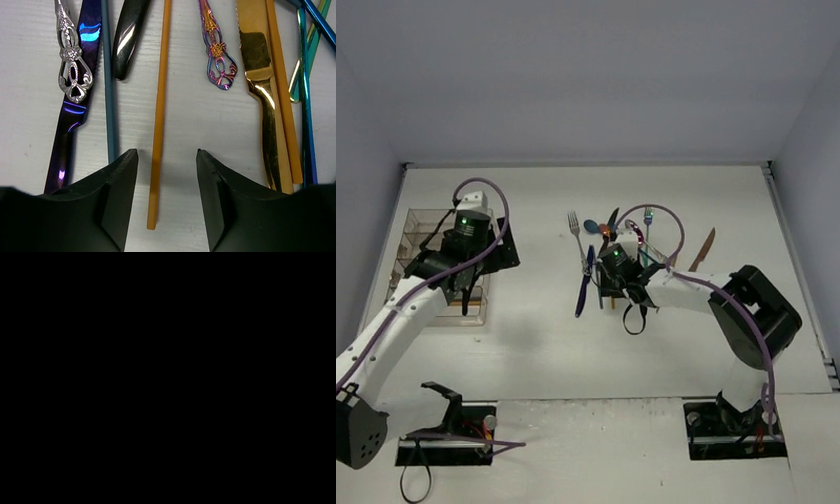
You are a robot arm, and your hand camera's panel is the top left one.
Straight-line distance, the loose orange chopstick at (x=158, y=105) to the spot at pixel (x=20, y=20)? About 117 mm.
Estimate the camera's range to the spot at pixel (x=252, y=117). About 144 mm.
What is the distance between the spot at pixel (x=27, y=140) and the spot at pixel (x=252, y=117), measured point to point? About 171 mm.
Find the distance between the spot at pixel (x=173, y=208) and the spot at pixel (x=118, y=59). About 117 mm.
